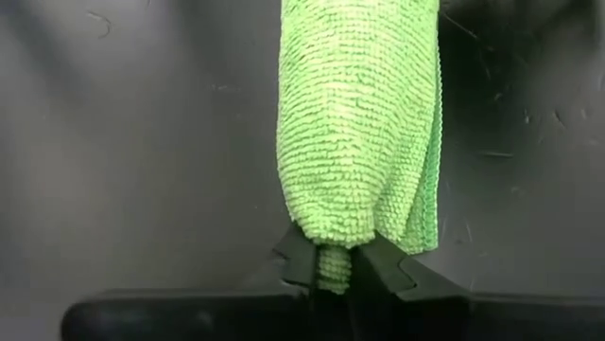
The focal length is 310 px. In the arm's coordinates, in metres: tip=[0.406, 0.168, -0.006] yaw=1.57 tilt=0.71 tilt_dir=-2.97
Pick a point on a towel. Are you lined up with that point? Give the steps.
Towel: pixel (364, 123)
Where the gripper would land, going straight down: (334, 223)
Offset right in the image ≈ 0.011 m
Offset up in the image ≈ 0.025 m
Image right, in the arm's axes = (cos(yaw), sin(yaw)) = (cos(1.57), sin(1.57)) = (0.001, 1.000)
Image up, in the arm's axes = (-sin(yaw), cos(yaw)) = (-1.000, 0.001)
Move = offset right × image right + offset up × image up = 0.011 × (0.001, 1.000) + 0.025 × (-1.000, 0.001) = (-0.025, 0.011) m
Target = tip + move = (0.406, 0.168) + (-0.025, 0.011) = (0.381, 0.179) m
Distance to move = √((-0.025)² + 0.011²) = 0.027 m
Lined up (within 0.02 m)? 0.027 ≥ 0.02, so no
